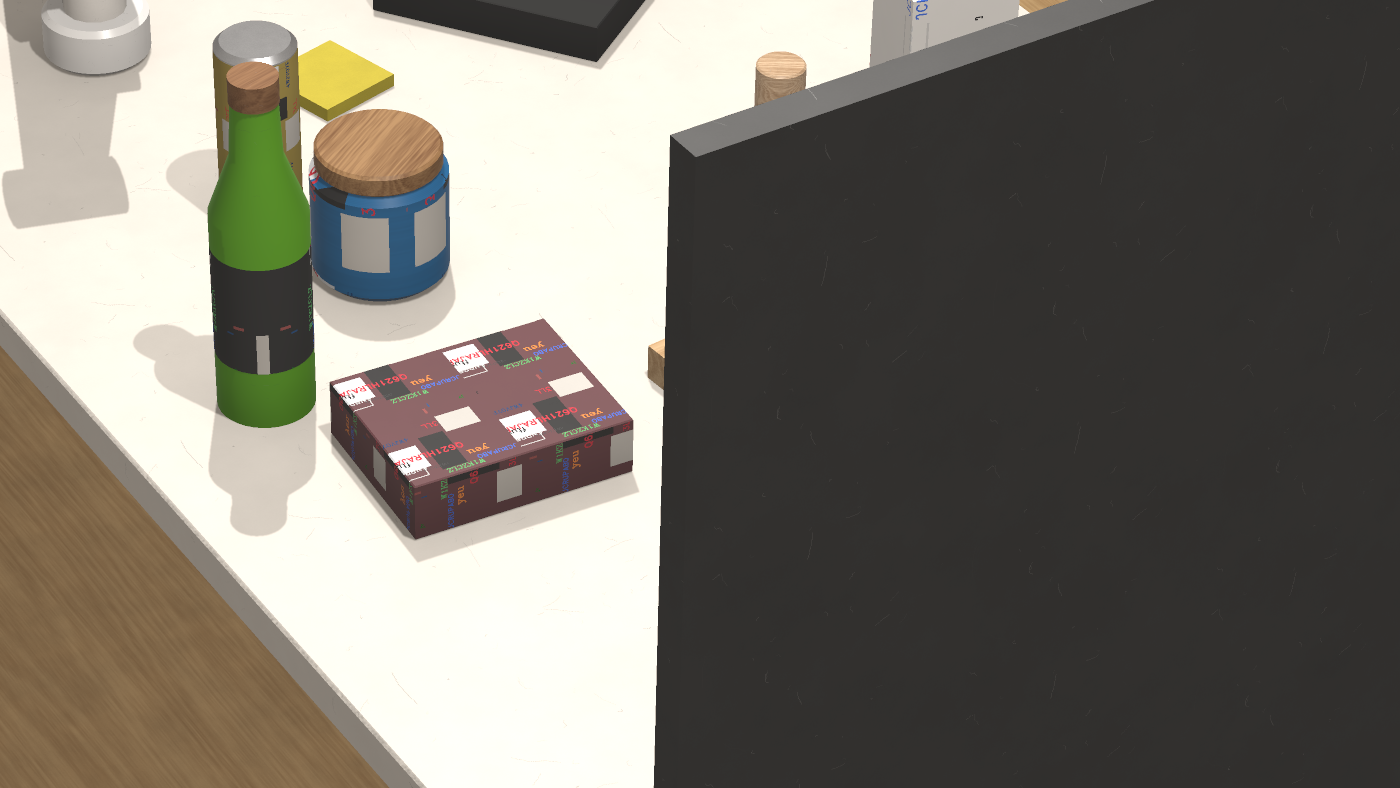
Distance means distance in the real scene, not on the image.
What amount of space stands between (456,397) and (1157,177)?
2.178 ft

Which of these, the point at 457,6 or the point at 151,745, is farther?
the point at 151,745

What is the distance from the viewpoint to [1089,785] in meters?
2.221

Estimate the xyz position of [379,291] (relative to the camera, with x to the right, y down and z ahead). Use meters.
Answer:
(-0.200, -0.064, 2.681)

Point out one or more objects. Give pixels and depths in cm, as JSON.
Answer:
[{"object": "tile", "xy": [338, 80], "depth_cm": 287.9}, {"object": "jar", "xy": [379, 205], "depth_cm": 264.4}]

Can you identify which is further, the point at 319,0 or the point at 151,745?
the point at 151,745

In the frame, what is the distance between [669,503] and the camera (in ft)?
6.381

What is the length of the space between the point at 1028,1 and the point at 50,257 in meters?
1.668

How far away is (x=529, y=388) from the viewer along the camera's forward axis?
2.557 metres

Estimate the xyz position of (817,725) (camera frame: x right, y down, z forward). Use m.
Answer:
(0.056, 0.159, 2.068)

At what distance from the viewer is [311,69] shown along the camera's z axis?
2.889 m

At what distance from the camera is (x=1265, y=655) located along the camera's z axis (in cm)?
224.9

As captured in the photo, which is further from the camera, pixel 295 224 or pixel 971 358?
pixel 295 224

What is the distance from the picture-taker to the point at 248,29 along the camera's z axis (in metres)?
2.693

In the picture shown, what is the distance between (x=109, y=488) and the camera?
3539 millimetres

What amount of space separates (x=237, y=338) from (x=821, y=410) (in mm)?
684

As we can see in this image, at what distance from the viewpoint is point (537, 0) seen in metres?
2.931

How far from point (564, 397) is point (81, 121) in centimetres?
48.0
